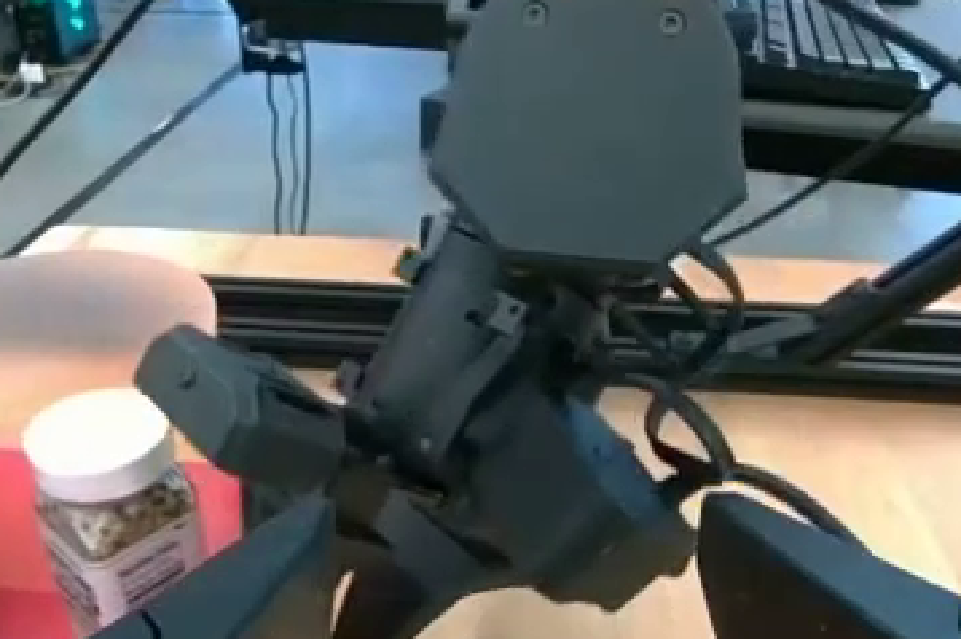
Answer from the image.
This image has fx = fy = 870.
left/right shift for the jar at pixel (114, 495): Left by 106 mm
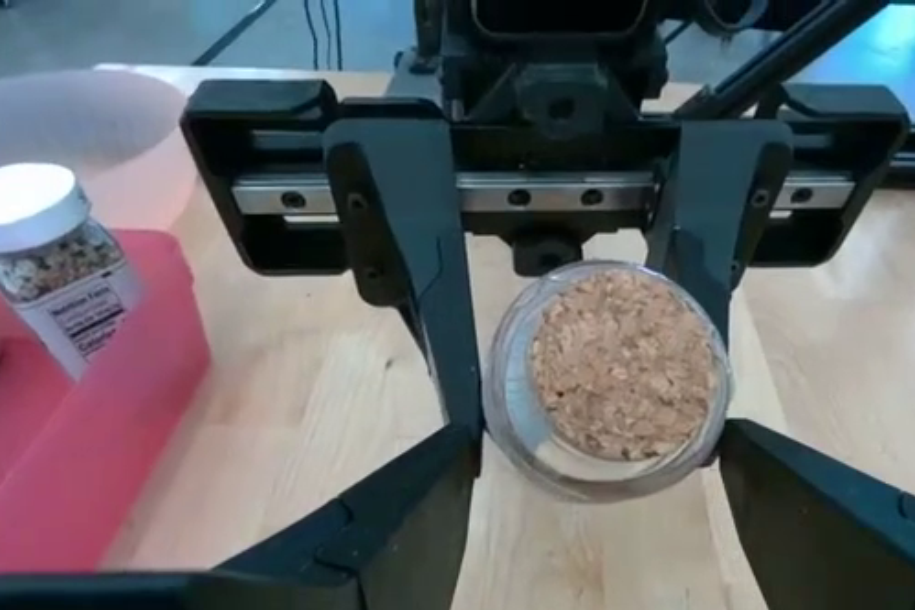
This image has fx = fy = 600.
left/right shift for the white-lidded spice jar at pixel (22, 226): Left by 195 mm
